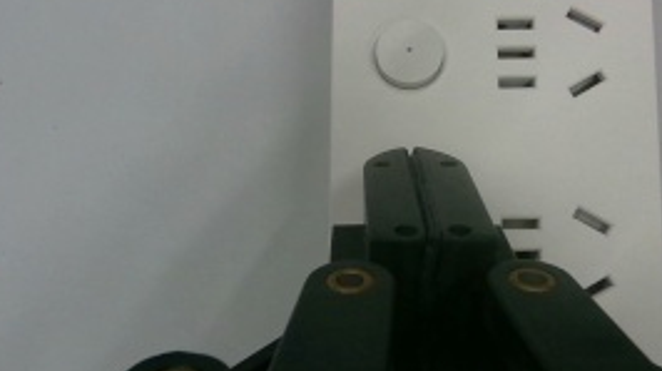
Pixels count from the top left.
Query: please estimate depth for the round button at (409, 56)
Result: 11.4 cm
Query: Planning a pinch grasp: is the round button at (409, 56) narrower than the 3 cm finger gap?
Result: Yes
